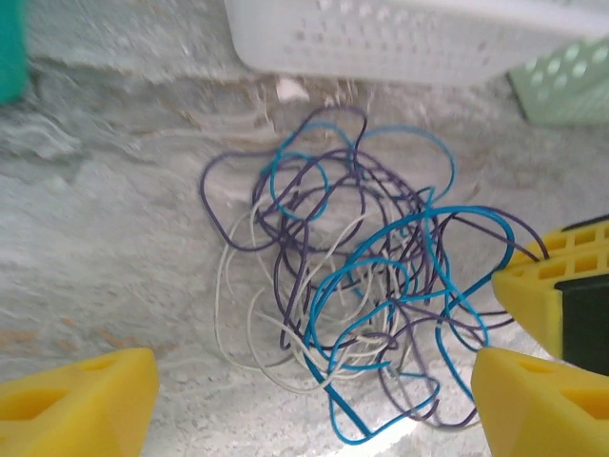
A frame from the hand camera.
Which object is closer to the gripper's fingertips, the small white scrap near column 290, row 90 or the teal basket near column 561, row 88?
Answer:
small white scrap
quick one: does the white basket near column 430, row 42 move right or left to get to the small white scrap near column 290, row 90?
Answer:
left
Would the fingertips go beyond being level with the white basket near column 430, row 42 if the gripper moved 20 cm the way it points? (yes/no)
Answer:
Yes.
